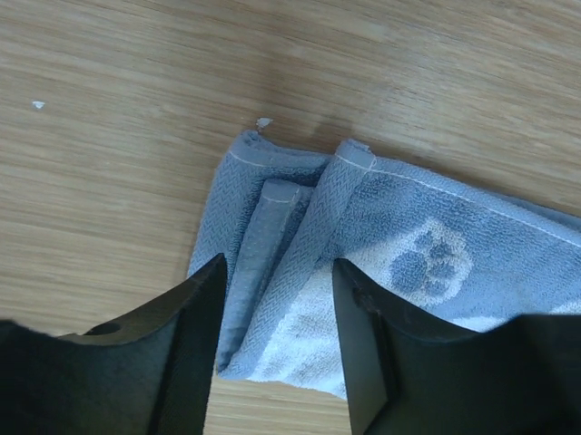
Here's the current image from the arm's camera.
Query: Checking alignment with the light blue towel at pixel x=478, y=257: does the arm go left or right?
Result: The light blue towel at pixel x=478, y=257? right.
